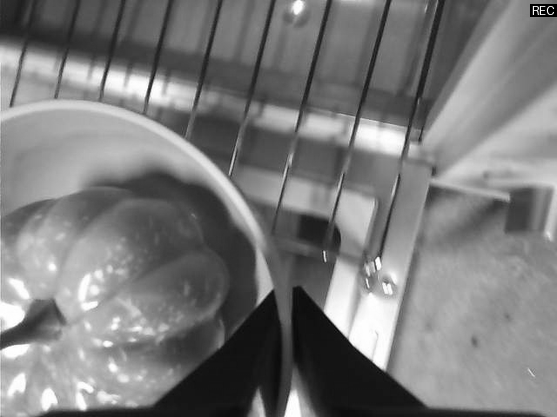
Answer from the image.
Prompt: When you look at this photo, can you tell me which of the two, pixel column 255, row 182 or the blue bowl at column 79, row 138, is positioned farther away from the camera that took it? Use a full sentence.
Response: Comparing how far pixel column 255, row 182 and the blue bowl at column 79, row 138 are from the camera, the farther is pixel column 255, row 182.

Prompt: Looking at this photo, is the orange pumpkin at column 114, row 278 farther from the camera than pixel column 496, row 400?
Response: no

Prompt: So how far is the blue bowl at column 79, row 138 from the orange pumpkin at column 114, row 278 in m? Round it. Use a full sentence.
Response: The real-world distance between the blue bowl at column 79, row 138 and the orange pumpkin at column 114, row 278 is approximately 0.05 metres.

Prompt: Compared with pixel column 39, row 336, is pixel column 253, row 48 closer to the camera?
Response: no

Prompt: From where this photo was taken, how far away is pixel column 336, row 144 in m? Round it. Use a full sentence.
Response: Along the camera's viewing axis, pixel column 336, row 144 is 0.20 metres out.

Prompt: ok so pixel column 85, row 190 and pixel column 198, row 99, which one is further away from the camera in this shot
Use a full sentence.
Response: Given pixel column 85, row 190 and pixel column 198, row 99, the farther one from the lens is pixel column 198, row 99.

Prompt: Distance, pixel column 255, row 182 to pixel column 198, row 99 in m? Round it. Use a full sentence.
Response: The Euclidean distance from pixel column 255, row 182 to pixel column 198, row 99 measures 0.05 metres.

